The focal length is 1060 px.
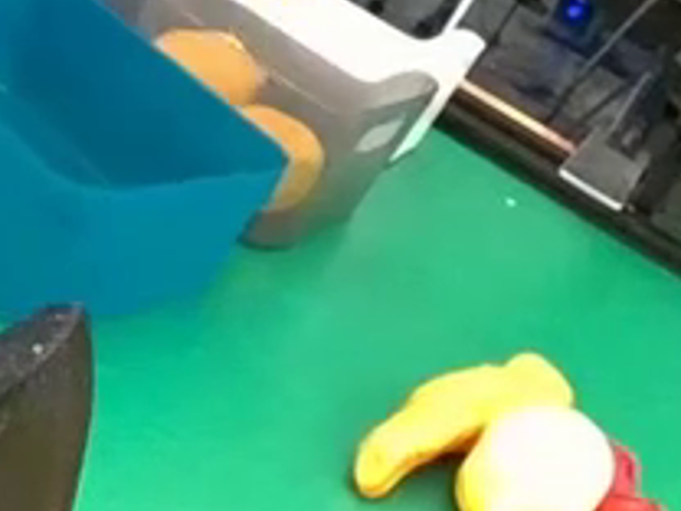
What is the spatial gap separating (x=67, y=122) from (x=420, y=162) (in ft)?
0.897

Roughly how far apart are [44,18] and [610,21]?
735 millimetres

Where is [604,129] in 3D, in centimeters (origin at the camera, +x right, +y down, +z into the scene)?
(22.0, -10.6, 89.5)

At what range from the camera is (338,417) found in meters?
0.422

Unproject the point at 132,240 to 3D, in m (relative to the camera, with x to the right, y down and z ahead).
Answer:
(-0.073, -0.005, 0.369)

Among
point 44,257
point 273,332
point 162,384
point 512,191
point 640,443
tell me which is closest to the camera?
point 44,257

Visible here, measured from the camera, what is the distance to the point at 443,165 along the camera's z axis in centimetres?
71.6

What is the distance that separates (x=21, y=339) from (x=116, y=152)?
0.389 m

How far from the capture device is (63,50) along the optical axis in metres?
0.487

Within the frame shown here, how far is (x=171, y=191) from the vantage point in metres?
0.365

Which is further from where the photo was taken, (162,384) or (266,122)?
(266,122)

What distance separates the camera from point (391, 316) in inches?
20.02

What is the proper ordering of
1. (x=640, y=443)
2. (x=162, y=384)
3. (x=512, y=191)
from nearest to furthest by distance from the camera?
(x=162, y=384)
(x=640, y=443)
(x=512, y=191)

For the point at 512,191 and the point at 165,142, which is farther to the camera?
the point at 512,191

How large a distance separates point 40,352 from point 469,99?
2.454ft

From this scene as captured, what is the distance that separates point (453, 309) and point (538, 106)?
43.3 centimetres

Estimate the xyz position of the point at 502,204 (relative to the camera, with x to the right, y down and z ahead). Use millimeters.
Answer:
(105, -34, 701)

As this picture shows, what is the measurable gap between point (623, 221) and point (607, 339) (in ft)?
0.552

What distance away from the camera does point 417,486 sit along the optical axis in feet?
1.333

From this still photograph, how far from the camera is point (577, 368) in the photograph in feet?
1.815

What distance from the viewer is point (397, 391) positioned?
0.455 m

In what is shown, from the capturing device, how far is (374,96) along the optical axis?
22.77 inches
